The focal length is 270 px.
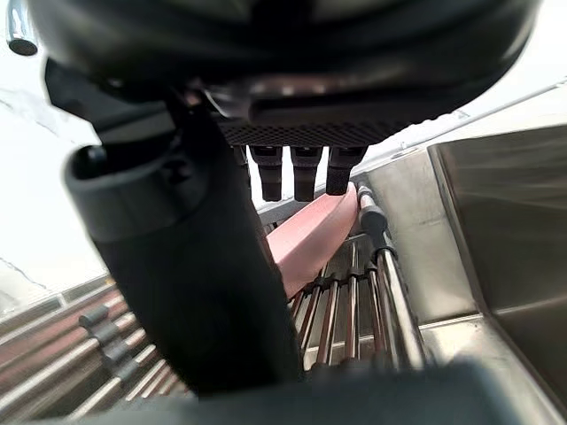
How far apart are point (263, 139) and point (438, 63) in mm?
48

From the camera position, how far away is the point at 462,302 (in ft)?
1.190

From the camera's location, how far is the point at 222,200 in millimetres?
55

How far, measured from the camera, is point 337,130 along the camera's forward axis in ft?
0.240

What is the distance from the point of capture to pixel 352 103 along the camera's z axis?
58mm

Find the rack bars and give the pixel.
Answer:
[355, 310]

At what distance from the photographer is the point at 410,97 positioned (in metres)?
0.056

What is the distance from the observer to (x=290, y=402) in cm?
4.4

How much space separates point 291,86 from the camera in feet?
0.175

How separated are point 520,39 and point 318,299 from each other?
91mm

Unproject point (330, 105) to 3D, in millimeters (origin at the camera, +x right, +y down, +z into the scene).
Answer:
(9, -24, 59)

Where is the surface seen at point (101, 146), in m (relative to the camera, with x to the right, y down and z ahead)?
(-0.036, -0.013, 0.052)

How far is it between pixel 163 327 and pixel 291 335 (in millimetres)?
31

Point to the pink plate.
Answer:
(312,235)

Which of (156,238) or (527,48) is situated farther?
(527,48)

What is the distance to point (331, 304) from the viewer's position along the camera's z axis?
99 mm

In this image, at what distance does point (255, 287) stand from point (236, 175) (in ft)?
0.083

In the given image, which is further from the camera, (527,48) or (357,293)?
(527,48)
